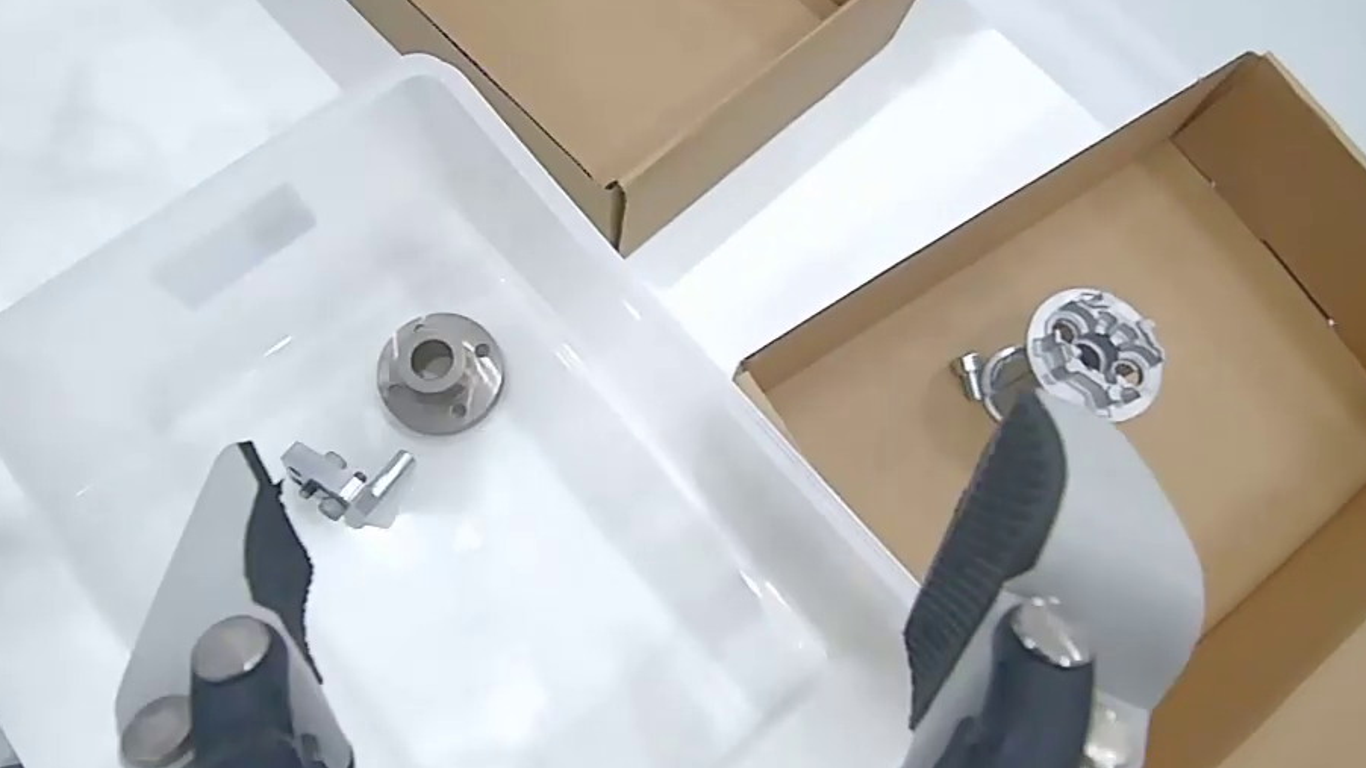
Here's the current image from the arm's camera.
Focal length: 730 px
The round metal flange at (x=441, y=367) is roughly six centimetres across.
